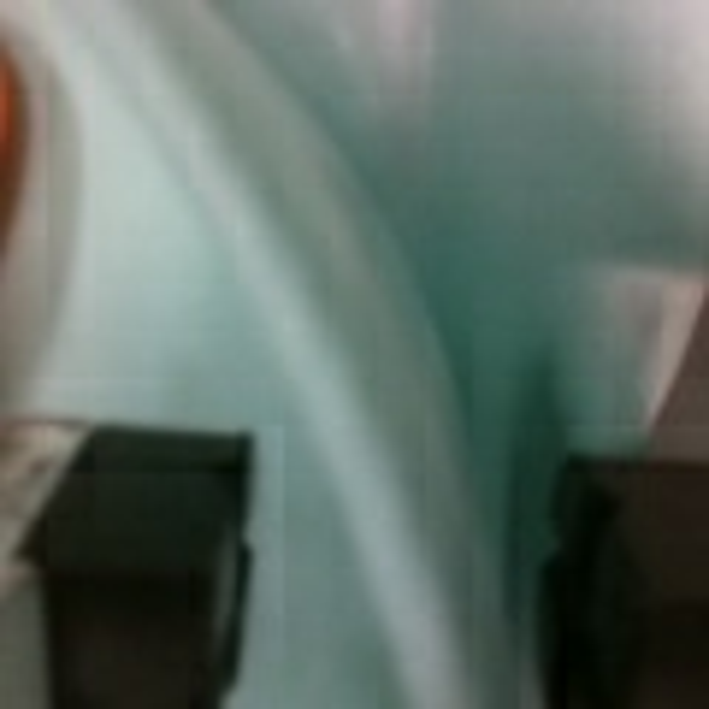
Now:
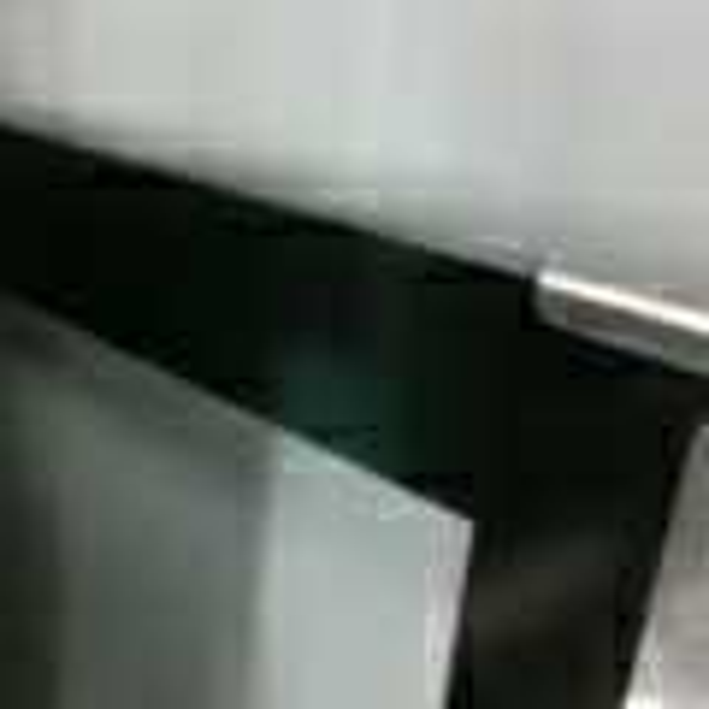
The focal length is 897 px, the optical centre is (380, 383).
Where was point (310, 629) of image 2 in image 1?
out of view
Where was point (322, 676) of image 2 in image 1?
out of view
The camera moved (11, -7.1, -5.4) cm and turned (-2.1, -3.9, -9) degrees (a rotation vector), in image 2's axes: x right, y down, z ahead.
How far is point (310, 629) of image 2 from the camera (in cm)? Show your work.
In image 1: out of view, so can't triangulate
Estimated depth ~ 16.4 cm
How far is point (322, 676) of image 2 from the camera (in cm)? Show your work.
In image 1: out of view, so can't triangulate
Estimated depth ~ 16.5 cm
